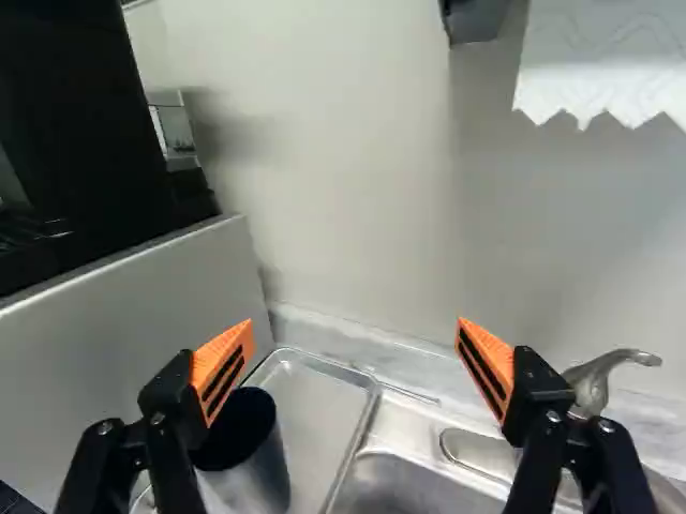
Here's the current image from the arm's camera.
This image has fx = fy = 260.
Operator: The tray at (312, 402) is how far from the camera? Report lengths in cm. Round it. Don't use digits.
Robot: Forty-five centimetres
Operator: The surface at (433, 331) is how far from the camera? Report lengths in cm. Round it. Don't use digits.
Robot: Forty-five centimetres
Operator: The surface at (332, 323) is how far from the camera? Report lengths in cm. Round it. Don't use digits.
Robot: Fifty-two centimetres
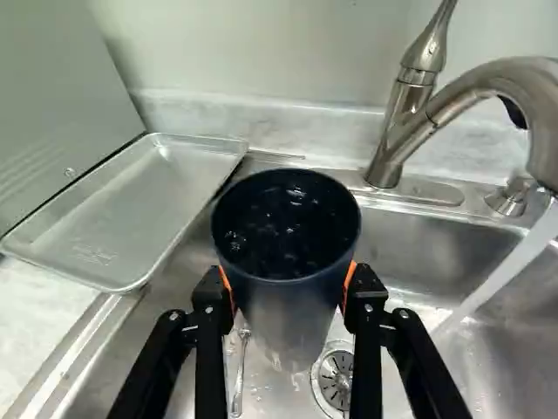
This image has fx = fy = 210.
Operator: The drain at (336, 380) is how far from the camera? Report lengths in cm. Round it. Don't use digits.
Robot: Thirty-five centimetres
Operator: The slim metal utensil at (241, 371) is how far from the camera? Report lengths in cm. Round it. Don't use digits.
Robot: Thirty-four centimetres
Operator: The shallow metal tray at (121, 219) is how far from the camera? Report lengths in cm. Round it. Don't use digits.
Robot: Twenty-nine centimetres
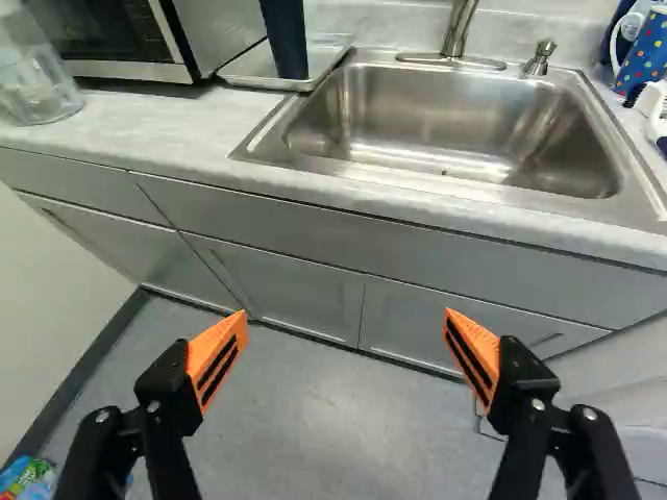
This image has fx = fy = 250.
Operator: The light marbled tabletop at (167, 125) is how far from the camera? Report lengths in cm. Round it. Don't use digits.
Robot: Forty-four centimetres
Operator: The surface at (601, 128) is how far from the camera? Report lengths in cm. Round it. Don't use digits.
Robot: Thirty-nine centimetres
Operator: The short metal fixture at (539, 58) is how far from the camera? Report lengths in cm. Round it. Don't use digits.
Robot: Fifty centimetres
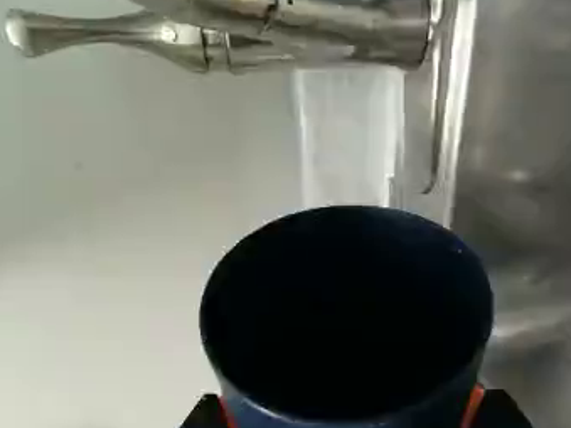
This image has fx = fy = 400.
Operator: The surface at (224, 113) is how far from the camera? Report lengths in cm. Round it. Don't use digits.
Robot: Forty-three centimetres
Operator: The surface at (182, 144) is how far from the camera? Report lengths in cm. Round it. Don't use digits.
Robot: Forty-three centimetres
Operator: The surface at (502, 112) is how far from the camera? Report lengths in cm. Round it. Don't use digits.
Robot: Thirty centimetres
